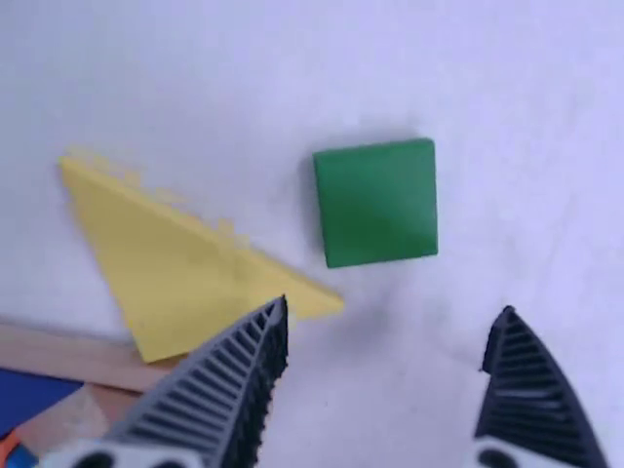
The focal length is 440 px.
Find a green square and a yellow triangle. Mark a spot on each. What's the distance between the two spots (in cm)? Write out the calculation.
Green square: at (375, 202), depth ≈ 13.1 cm
Yellow triangle: at (186, 268), depth ≈ 13.9 cm
Offset in the image plane ≈ 6.2 cm
Depth offset = 13.9 - 13.1 = 0.8 cm
Distance = sqrt(offset in the image plane^2 + depth offset^2) = sqrt(6.2^2 + 0.8^2) = 6.3 cm
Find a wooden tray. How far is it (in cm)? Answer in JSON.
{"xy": [58, 356], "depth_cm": 14.0}
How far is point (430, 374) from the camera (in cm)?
15.2
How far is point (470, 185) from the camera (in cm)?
14.3
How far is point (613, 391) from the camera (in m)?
0.17
